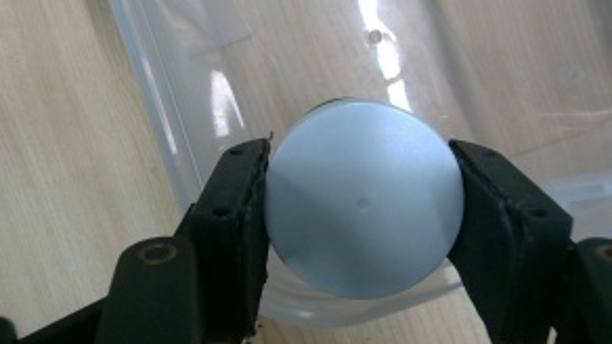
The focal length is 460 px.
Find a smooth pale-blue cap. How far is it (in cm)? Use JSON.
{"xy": [361, 210], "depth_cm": 8.8}
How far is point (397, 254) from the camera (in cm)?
8.9
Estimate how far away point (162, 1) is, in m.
0.207
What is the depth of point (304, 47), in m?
0.207
